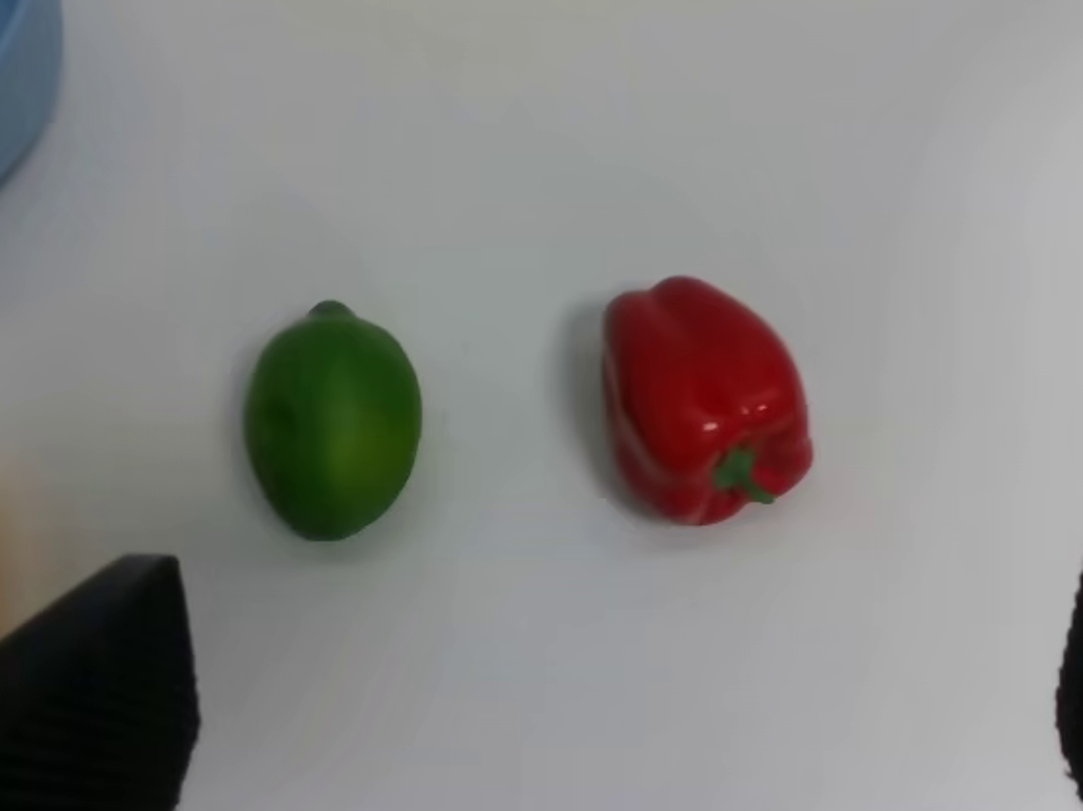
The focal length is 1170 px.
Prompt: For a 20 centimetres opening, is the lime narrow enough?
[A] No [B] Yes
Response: B

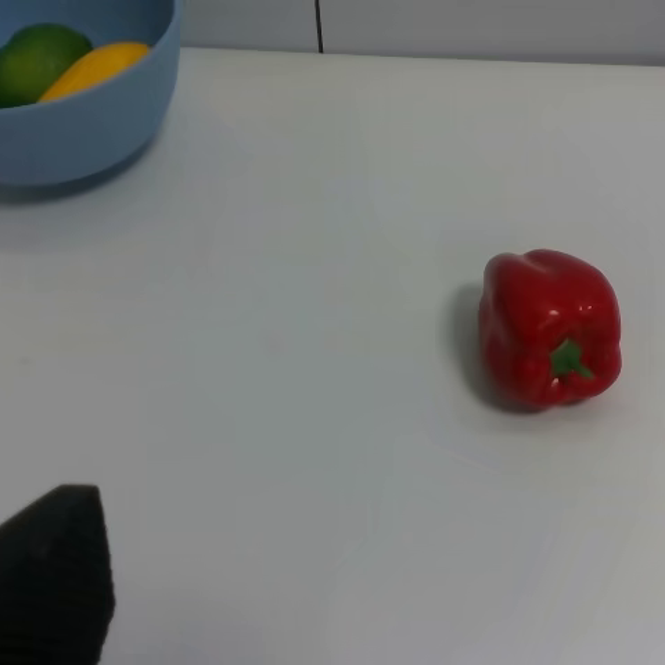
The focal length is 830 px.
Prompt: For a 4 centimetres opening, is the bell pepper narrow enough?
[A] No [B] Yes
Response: A

